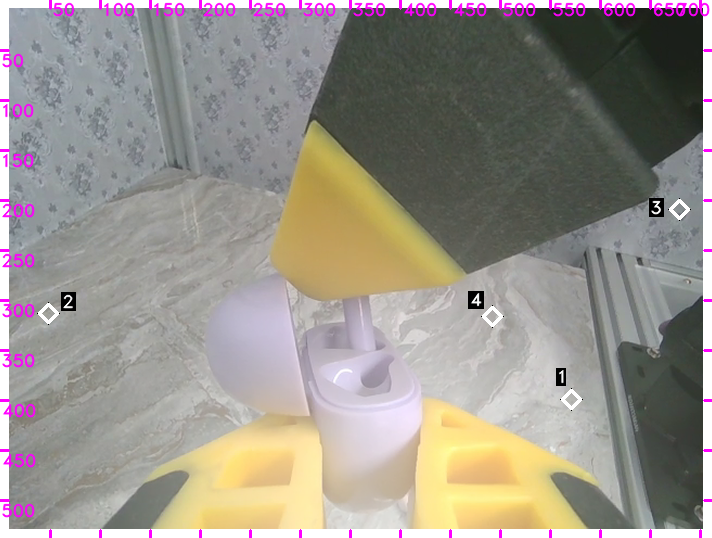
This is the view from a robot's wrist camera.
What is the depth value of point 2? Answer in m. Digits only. 0.456
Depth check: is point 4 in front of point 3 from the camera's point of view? yes
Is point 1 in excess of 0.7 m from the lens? no
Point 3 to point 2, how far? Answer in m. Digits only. 0.809
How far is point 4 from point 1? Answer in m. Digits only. 0.126
